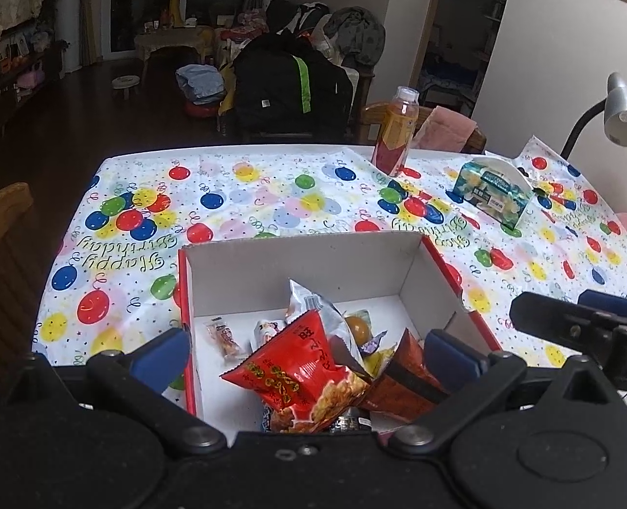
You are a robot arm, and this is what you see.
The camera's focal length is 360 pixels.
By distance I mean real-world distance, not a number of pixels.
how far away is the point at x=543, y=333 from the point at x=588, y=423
0.10 m

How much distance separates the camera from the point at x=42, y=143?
2.02 m

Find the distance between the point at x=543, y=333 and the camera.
0.14 m

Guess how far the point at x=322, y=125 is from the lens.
2.14 m

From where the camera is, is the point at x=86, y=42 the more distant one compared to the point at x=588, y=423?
yep

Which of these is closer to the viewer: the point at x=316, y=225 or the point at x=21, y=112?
the point at x=316, y=225

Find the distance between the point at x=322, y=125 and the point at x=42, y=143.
2.05 m

